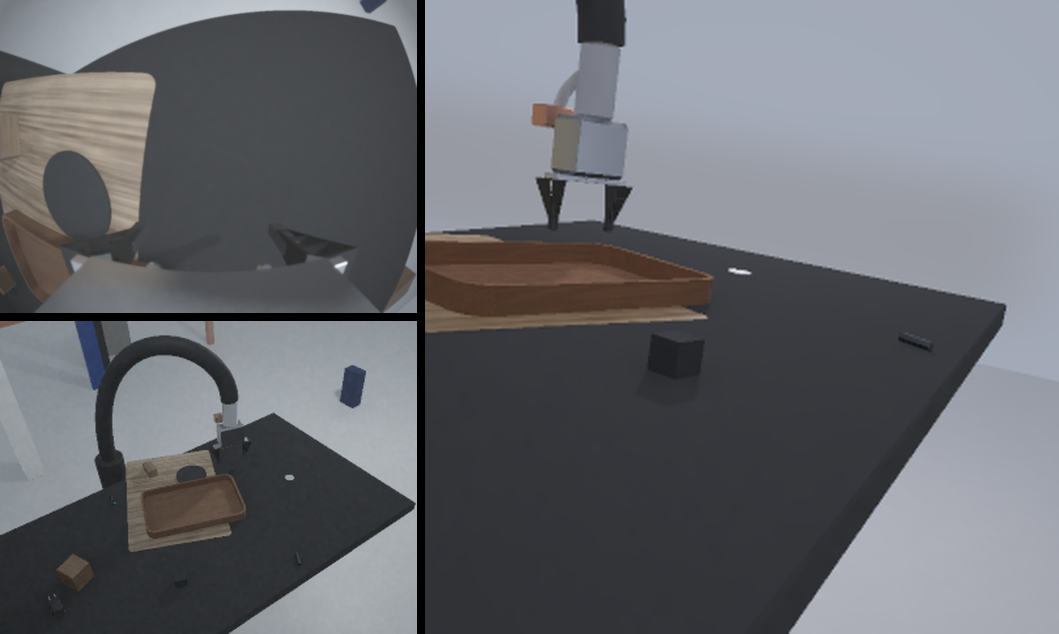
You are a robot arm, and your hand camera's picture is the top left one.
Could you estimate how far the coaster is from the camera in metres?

0.130 m

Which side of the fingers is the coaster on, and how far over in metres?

0.118 m left

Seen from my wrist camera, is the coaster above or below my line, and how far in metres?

0.009 m up

